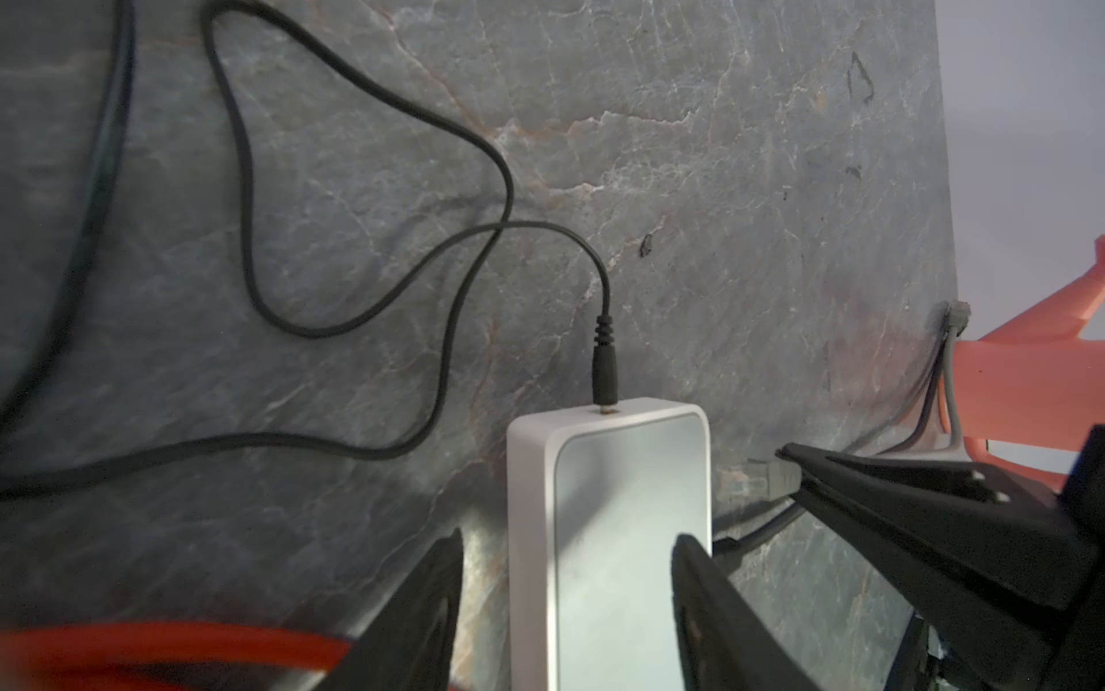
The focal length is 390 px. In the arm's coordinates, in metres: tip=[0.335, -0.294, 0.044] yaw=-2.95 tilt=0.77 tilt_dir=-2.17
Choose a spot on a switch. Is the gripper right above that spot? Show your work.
Switch: at (628, 539)
Spot straight below the gripper: (534, 548)
Offset right in the image ≈ 0.031 m
Offset up in the image ≈ -0.004 m
Image right, in the arm's axes = (cos(yaw), sin(yaw)) = (cos(-2.95), sin(-2.95)) = (-0.982, -0.190)
Image up, in the arm's axes = (-sin(yaw), cos(yaw)) = (0.190, -0.982)
Move = offset right × image right + offset up × image up = 0.031 × (-0.982, -0.190) + (-0.004) × (0.190, -0.982) = (-0.031, -0.002) m
Target = tip + move = (0.335, -0.294) + (-0.031, -0.002) = (0.304, -0.296) m
Distance to move = √((-0.031)² + (-0.002)²) = 0.031 m
Lined up (within 0.02 m)? 0.031 ≥ 0.02, so no
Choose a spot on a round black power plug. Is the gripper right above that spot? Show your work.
Round black power plug: at (605, 370)
Spot straight below the gripper: (534, 548)
Offset right in the image ≈ 0.029 m
Offset up in the image ≈ 0.043 m
Image right, in the arm's axes = (cos(yaw), sin(yaw)) = (cos(-2.95), sin(-2.95)) = (-0.982, -0.190)
Image up, in the arm's axes = (-sin(yaw), cos(yaw)) = (0.190, -0.982)
Move = offset right × image right + offset up × image up = 0.029 × (-0.982, -0.190) + 0.043 × (0.190, -0.982) = (-0.020, -0.048) m
Target = tip + move = (0.335, -0.294) + (-0.020, -0.048) = (0.315, -0.342) m
Distance to move = √((-0.020)² + (-0.048)²) = 0.052 m
Lined up (within 0.02 m)? 0.052 ≥ 0.02, so no
